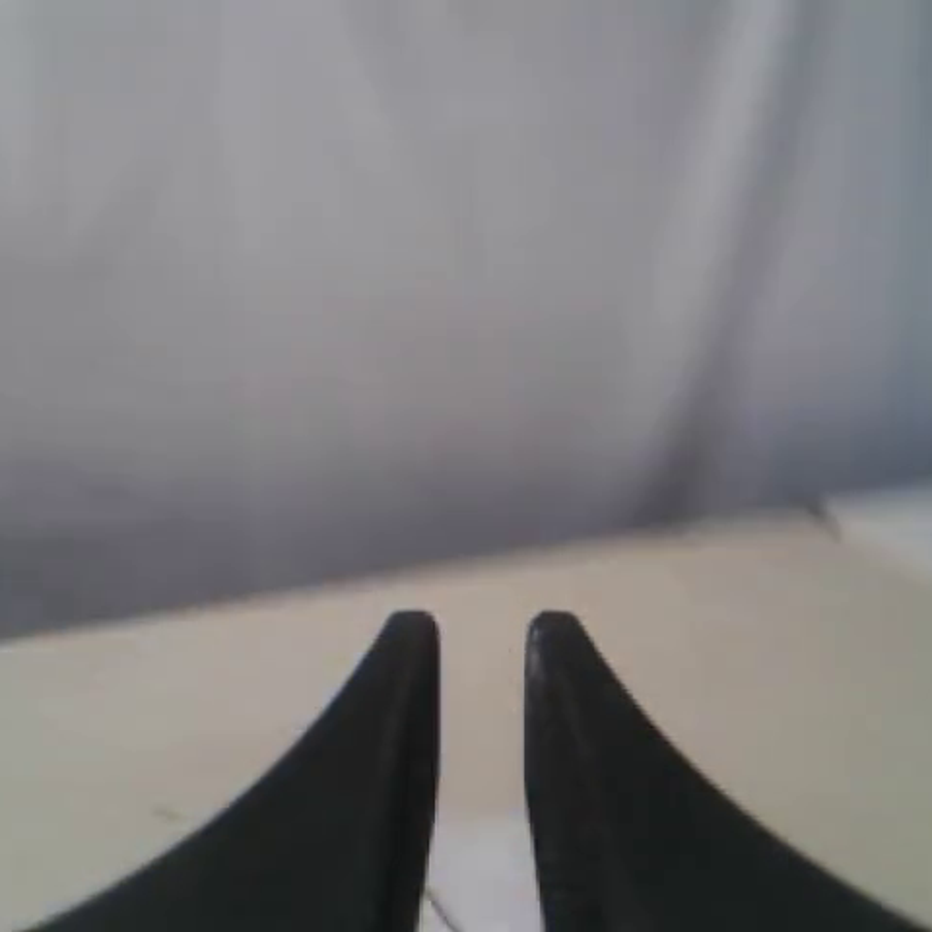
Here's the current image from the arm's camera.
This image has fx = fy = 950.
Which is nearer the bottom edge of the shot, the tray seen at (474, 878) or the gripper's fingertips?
The tray seen at (474, 878).
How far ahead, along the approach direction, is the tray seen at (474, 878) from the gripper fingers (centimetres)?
27.9 cm.
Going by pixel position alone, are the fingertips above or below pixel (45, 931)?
Above.
